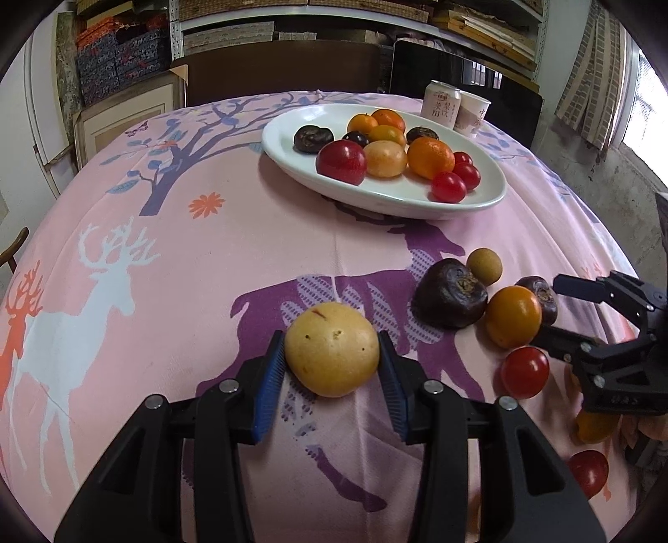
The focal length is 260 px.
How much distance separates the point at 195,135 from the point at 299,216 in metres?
0.253

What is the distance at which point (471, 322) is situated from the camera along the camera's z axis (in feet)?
0.419

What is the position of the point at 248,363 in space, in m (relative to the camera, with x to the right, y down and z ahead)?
(-0.032, 0.034, 0.092)

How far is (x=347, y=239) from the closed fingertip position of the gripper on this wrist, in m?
0.076

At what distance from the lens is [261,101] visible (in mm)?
394

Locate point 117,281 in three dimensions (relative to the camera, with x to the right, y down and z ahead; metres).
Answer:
(-0.152, 0.004, 0.137)

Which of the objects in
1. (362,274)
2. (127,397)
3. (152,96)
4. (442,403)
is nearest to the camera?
(442,403)

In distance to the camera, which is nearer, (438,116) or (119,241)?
(119,241)

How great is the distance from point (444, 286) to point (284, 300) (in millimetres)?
88

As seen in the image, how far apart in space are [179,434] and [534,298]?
0.181 metres

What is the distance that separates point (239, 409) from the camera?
0.069 meters

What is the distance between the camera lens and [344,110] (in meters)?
0.299

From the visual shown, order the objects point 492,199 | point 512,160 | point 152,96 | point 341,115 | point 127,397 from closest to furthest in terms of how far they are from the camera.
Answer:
point 127,397 → point 492,199 → point 341,115 → point 512,160 → point 152,96

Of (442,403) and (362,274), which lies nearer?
(442,403)

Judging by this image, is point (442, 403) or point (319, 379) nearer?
point (442, 403)

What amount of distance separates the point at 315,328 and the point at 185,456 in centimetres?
9.0

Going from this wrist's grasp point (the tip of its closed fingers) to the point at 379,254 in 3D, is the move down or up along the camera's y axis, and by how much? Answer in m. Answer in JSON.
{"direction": "up", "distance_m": 0.049}

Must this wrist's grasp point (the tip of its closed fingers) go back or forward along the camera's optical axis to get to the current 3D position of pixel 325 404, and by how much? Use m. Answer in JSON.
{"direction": "back", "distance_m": 0.021}

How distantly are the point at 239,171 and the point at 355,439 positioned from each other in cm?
23.8

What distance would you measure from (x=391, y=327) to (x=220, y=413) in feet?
0.328

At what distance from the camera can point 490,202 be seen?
6.49 inches

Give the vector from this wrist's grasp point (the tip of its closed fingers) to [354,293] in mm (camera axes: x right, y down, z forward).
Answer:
(14, -24, 18)

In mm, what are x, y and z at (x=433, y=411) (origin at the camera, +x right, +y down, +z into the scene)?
(31, 41, 66)

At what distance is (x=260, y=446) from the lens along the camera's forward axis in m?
0.094

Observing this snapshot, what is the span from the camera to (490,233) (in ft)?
0.648

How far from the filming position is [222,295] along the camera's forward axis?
0.142m

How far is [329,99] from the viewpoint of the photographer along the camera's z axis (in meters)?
0.415
